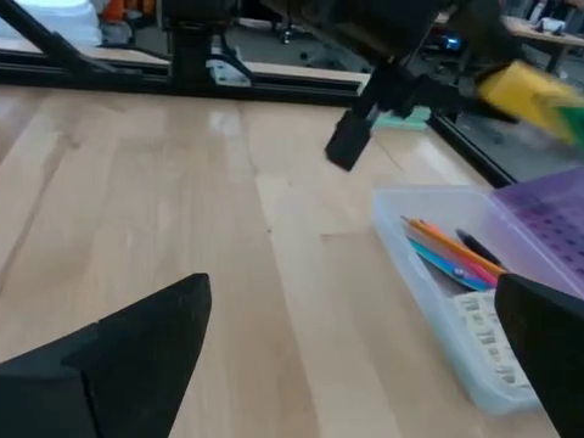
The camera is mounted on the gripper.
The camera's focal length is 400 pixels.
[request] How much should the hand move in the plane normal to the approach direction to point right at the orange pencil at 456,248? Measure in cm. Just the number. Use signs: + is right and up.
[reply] [+11.8, -9.3]
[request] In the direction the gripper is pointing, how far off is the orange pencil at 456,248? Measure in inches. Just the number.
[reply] 9.0
